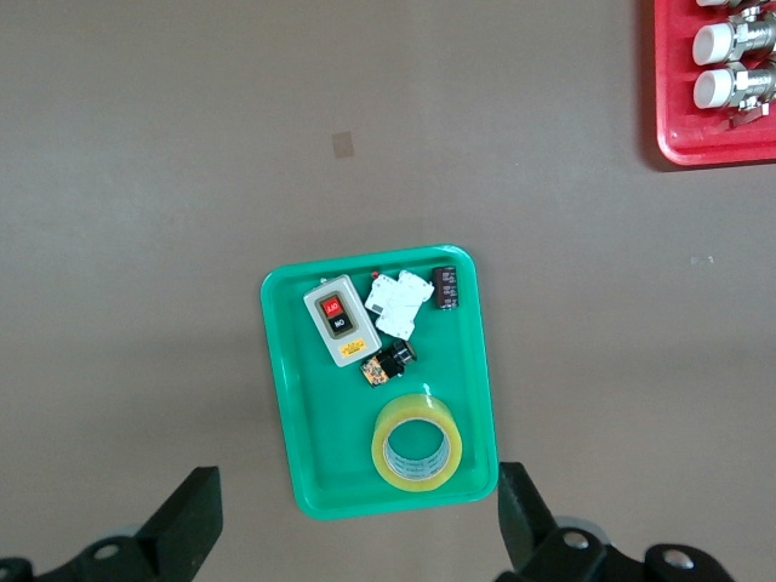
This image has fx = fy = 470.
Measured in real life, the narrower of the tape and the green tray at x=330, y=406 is the tape.
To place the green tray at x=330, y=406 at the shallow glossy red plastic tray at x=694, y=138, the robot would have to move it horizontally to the right in the image.
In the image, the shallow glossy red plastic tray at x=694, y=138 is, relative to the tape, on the right.
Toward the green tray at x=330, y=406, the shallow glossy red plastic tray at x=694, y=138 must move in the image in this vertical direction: down.
